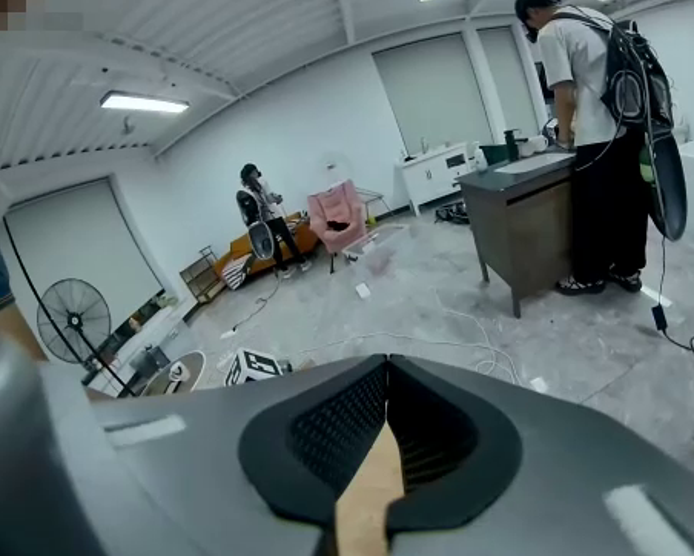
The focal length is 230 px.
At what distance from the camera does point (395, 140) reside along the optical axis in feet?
10.283

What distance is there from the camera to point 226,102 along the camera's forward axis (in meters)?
2.966

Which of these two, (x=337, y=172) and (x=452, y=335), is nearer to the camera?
(x=452, y=335)

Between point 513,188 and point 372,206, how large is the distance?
2958 millimetres

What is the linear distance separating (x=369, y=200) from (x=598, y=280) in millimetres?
2985

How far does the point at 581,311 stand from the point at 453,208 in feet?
6.072

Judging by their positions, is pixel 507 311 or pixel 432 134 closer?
pixel 507 311

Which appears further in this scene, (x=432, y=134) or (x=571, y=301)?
(x=432, y=134)

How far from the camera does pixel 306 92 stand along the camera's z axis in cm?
292.9

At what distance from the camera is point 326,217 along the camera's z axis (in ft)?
9.515

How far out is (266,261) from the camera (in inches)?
144.52

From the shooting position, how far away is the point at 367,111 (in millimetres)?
2977

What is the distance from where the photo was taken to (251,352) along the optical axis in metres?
0.350

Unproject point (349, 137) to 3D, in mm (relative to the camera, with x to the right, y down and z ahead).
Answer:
(-28, -2123, 3175)

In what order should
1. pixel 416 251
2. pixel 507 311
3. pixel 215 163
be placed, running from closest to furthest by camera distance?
pixel 507 311, pixel 416 251, pixel 215 163

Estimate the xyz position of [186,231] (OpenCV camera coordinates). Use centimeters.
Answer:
(-306.8, -80.1, 407.0)

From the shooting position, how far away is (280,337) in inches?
82.51

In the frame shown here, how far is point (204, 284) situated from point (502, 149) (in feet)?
17.530

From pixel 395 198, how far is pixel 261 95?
273.0cm

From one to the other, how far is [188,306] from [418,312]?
3980 millimetres

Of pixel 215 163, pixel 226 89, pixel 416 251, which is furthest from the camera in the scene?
pixel 215 163

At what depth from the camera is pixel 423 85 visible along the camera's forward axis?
2.763m

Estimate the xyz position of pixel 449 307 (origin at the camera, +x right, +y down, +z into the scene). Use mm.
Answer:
(664, 210, 1437)
